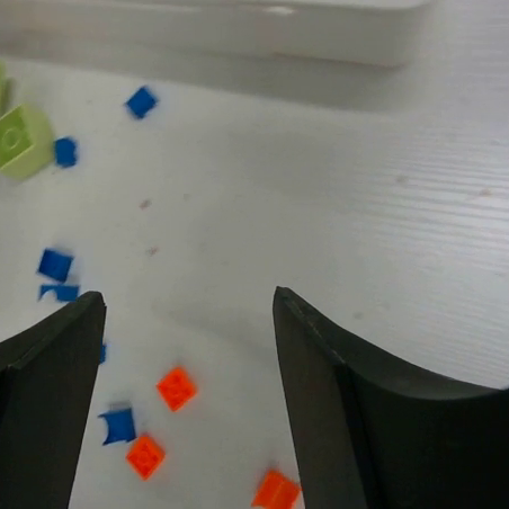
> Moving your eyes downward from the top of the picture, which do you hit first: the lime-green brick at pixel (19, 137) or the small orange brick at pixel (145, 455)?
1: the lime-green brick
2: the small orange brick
1
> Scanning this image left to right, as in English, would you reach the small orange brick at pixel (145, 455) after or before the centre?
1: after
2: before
2
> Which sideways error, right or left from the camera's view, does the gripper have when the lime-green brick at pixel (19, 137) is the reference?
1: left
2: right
2
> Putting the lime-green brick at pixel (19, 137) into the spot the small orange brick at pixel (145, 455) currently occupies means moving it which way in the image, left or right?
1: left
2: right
2
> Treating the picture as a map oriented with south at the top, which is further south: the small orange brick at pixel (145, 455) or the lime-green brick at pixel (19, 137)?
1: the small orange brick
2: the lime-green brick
2
